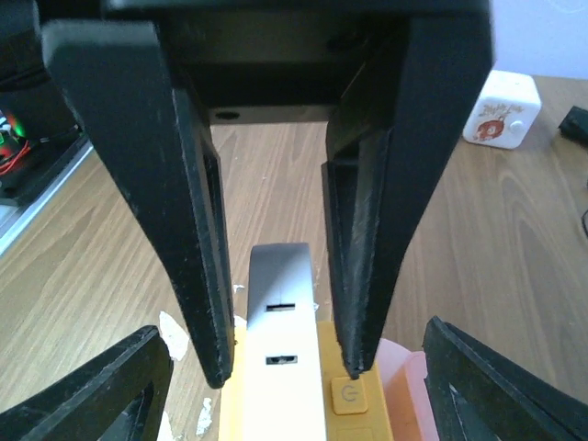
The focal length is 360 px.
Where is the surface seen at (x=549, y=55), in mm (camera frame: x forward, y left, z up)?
(518, -370, 242)

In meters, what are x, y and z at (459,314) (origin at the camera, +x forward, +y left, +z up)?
(0.248, -0.114, -0.064)

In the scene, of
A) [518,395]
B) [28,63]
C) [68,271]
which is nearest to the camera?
[518,395]

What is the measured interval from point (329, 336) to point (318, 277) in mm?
123

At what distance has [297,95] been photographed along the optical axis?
0.332 ft

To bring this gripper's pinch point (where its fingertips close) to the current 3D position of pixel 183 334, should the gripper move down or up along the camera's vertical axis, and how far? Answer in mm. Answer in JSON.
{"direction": "down", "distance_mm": 41}

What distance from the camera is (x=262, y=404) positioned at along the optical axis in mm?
72

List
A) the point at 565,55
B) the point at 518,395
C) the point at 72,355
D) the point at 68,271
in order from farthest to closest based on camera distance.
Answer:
the point at 565,55
the point at 68,271
the point at 72,355
the point at 518,395

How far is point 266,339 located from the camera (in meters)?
0.081

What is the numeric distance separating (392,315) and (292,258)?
0.174 metres

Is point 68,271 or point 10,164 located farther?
point 10,164

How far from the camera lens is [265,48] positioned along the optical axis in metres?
0.071

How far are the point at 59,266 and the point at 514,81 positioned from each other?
0.441m

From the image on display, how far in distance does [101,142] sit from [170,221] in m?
0.018

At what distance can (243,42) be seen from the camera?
0.068 metres

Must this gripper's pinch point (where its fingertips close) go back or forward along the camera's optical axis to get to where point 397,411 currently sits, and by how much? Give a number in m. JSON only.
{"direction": "forward", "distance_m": 0.056}

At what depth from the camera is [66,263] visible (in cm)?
26.9

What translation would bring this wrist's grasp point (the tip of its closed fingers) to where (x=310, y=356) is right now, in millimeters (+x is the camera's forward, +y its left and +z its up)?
(-18, -3, 4)

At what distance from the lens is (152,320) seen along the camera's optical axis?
240 mm

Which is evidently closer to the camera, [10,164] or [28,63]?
[28,63]

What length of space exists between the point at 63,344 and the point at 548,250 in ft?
1.189

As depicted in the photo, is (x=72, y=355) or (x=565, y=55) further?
(x=565, y=55)

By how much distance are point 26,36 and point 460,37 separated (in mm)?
337

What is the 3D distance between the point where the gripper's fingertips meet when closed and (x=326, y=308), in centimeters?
15.8

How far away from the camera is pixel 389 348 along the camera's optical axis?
0.739 feet

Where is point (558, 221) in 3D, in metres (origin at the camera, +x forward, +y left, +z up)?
(0.308, -0.228, 0.000)

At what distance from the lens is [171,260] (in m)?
0.070
